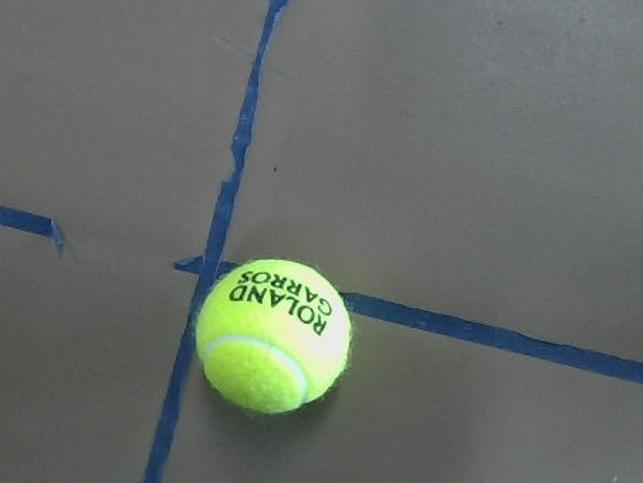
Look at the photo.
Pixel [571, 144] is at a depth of 12.6 in.
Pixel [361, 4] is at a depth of 13.6 in.
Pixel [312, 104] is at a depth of 13.6 in.
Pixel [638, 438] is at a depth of 11.9 in.
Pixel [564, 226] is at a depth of 12.5 in.
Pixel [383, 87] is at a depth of 13.3 in.
